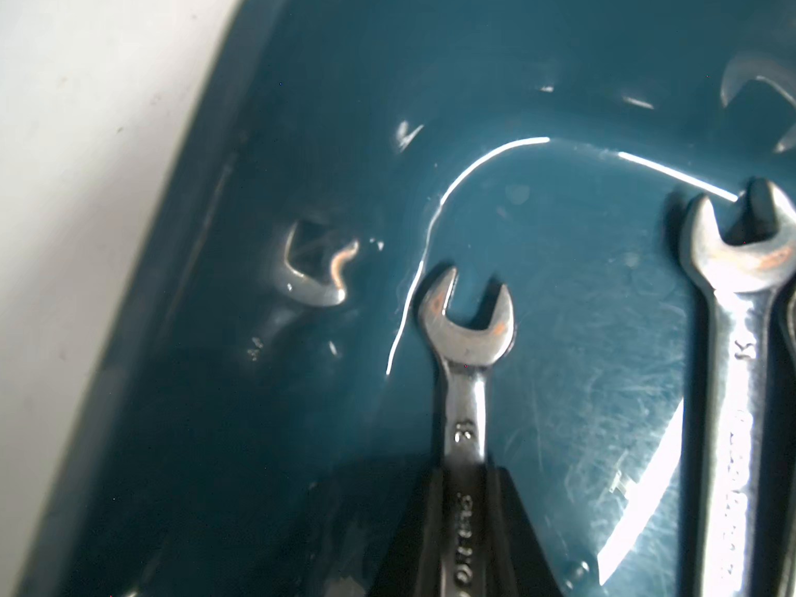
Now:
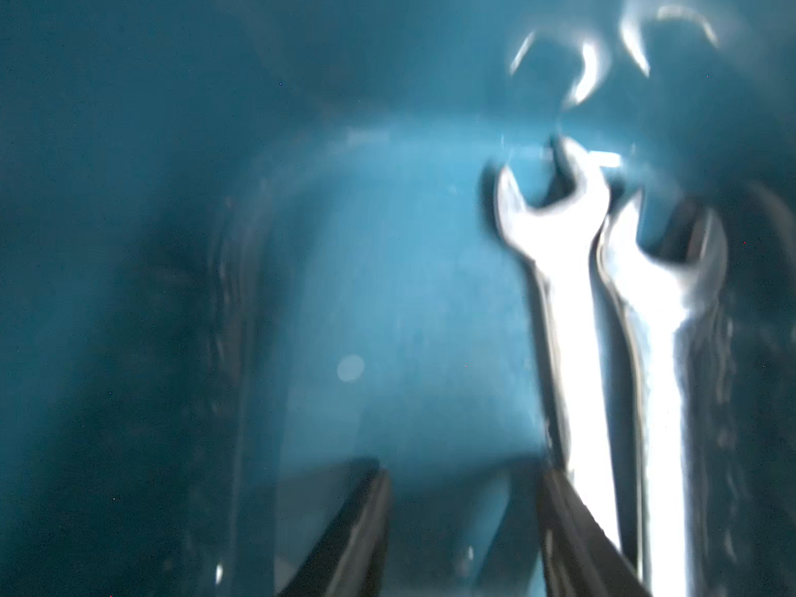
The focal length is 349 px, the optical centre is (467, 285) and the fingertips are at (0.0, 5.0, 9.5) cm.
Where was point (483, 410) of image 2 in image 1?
[625, 429]
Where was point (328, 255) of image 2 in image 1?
[506, 235]
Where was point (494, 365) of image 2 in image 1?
[647, 385]
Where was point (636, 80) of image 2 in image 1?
out of view
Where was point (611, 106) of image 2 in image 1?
out of view
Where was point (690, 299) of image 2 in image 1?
out of view
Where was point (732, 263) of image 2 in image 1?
out of view
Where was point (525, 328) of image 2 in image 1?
[685, 357]
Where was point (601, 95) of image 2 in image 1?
out of view
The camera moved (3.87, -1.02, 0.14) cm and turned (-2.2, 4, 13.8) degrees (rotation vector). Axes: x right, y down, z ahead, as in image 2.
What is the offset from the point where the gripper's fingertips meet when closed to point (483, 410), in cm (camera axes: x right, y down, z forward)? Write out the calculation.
In image 1: (625, 429)
Lens distortion: small
Corrected for the turn = (625, 429) rotated by (2.2, -4, -13.8) degrees = (621, 373)
Disparity in x = 621 - 483 = 138 px
Pixels from centre = 621 - 467 = 154 px
Depth = (focal length * move right - pixels from centre * move ahead) / disparity = (349 * 3.87 - 154 * 0.14) / 138 = (1350.63 - 21.56) / 138 = 1329.07 / 138 = 9.6 cm
Right of the camera: about 0.4 cm
Down from the camera: about 3.2 cm
Offset = (right, down, depth) - fingertips = (0.4, 3.2, 9.6) - (0.0, 5.0, 9.5) = (0.4, -1.8, 0.1) cm
Is that point where the fingertips would close? maybe
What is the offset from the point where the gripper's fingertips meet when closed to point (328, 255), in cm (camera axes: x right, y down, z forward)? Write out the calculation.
In image 1: (506, 235)
Lens distortion: small
Corrected for the turn = (506, 235) rotated by (2.2, -4, -13.8) degrees = (467, 217)
Disparity in x = 467 - 328 = 139 px
Pixels from centre = 467 - 467 = 0 px
Depth = (focal length * move right - pixels from centre * move ahead) / disparity = (349 * 3.87 - 0 * 0.14) / 139 = (1350.63 - 0) / 139 = 1350.63 / 139 = 9.7 cm
Right of the camera = (x - centre x) * depth / focal length = (328 - 467) * 9.7 / 349 = -3.9 cm
Down from the camera = (y - centre y) * depth / focal length = (255 - 285) * 9.7 / 349 = -0.8 cm
Offset = (right, down, depth) - fingertips = (-3.9, -0.8, 9.7) - (0.0, 5.0, 9.5) = (-3.9, -5.8, 0.2) cm
Is that point where the fingertips would close? no
